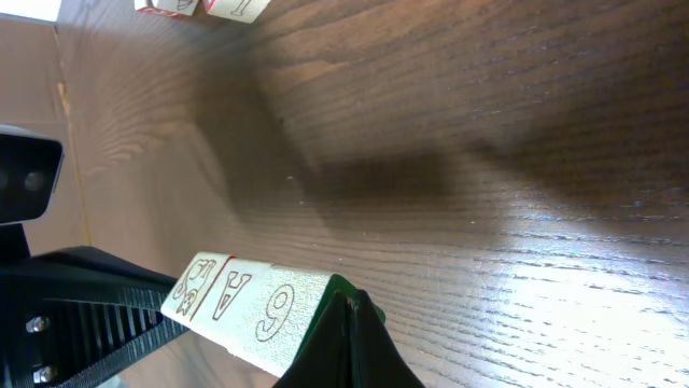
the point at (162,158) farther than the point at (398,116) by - 0.223 m
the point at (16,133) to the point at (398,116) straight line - 0.166 m
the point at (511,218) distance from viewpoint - 0.123 m
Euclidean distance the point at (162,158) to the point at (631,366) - 0.400 m
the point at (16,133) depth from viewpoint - 0.150 m
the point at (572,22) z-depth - 0.103 m
